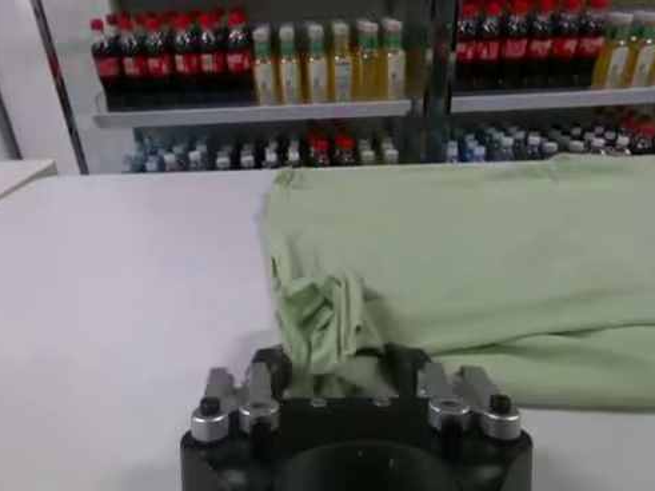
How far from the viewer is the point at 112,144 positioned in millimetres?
1271

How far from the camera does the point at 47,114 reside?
177.7 cm

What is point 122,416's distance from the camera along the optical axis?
19.1cm

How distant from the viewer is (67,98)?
42.16 inches

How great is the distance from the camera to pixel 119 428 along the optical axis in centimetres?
18.6

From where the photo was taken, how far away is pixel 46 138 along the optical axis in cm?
182.4
